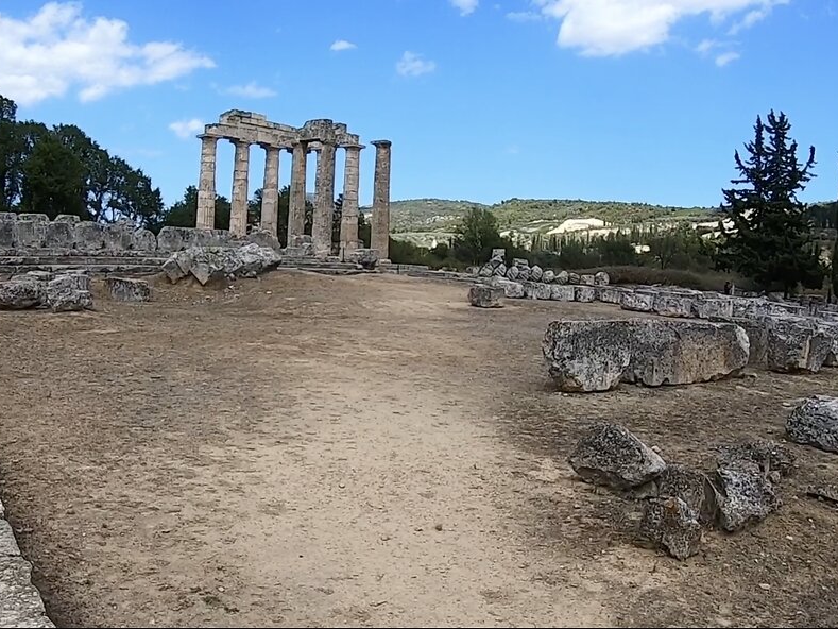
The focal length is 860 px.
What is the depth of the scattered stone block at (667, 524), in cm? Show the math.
Edge pixels: (639, 527), (702, 527)
Physical size ~ 28.5 cm
Size in pixels = 702 - 639 = 63 px
Distance = focal length * physical size / size in pixels = 860 * 28.5 / 63 = 389.0 cm
